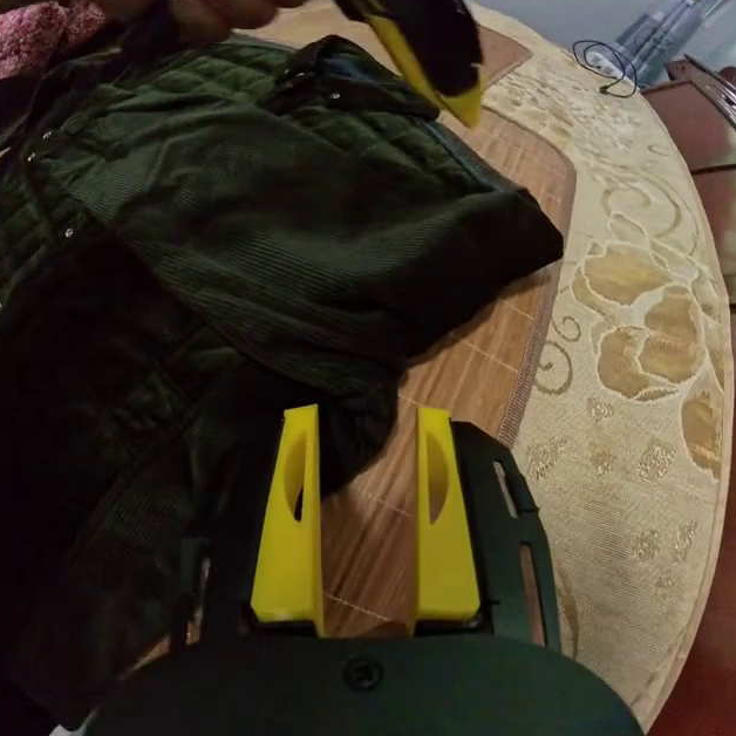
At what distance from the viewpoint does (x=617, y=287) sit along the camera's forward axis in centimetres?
25.8

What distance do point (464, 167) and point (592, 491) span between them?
0.954ft

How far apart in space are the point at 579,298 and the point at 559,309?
30mm

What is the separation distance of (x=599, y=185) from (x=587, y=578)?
437 mm

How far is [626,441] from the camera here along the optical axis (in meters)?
0.19

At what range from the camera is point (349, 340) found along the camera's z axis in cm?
18.4

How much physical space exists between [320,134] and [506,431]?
11.43 inches

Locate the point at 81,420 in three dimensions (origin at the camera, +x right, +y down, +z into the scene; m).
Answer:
(-0.176, 0.024, 0.153)

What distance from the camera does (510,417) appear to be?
0.705 ft

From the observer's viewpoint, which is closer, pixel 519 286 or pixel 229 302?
pixel 229 302

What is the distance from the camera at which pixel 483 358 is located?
8.91 inches

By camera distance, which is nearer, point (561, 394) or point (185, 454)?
point (185, 454)

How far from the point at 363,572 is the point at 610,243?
38.7cm

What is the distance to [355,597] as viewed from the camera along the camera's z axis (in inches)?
6.33

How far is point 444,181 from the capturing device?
10.28 inches

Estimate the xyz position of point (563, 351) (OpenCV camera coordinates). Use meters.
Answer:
(0.158, -0.019, 0.240)

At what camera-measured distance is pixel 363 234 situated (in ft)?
0.71

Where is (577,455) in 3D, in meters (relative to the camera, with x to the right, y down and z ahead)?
(0.152, 0.058, 0.200)

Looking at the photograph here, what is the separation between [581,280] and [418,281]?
185mm

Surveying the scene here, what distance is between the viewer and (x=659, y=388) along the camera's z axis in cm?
20.0

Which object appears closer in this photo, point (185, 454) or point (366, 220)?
point (185, 454)
